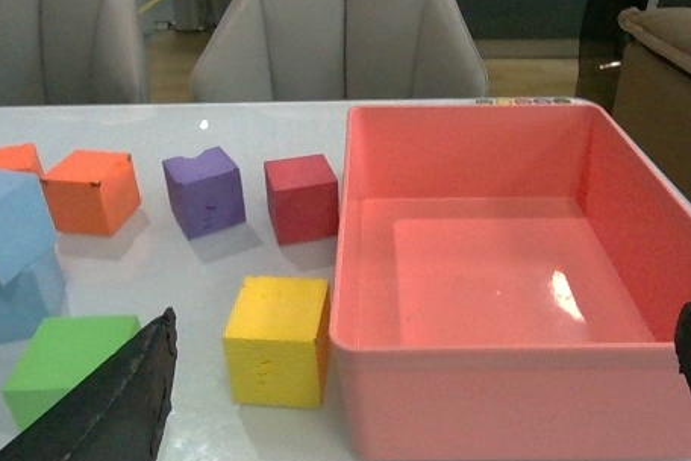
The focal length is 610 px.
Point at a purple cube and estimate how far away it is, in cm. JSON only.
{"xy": [205, 188], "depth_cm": 56.3}
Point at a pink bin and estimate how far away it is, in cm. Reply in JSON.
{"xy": [522, 260], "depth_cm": 54.2}
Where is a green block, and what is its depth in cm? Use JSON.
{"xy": [67, 348], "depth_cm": 37.0}
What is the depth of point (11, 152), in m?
0.604
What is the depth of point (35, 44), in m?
1.071
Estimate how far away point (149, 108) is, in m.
0.874
